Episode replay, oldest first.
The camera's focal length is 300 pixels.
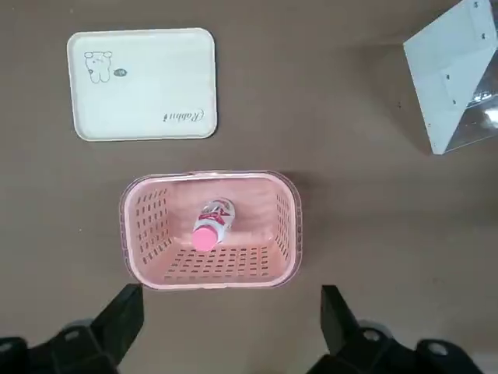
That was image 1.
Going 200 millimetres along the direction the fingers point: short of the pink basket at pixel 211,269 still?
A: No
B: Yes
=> B
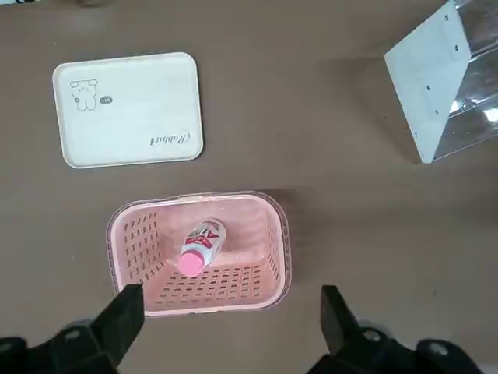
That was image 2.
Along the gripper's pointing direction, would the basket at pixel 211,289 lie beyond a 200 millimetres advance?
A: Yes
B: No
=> A
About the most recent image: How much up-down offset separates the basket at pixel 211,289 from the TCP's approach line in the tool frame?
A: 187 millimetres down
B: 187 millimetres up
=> A
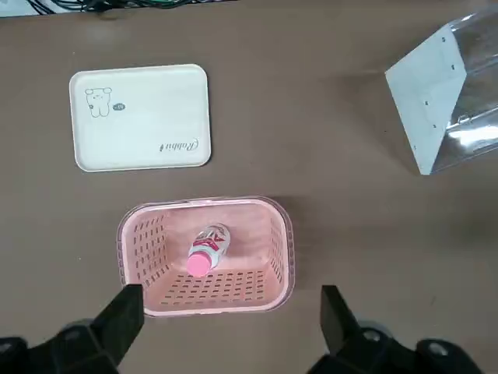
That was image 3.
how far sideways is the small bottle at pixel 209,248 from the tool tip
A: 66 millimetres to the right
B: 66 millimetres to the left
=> B
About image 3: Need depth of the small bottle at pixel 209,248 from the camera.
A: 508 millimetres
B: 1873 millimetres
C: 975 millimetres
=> A
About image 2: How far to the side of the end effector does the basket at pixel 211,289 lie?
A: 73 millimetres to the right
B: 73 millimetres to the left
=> B
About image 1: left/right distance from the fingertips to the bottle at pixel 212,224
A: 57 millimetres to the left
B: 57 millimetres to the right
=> A
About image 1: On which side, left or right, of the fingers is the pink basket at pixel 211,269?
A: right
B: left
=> B
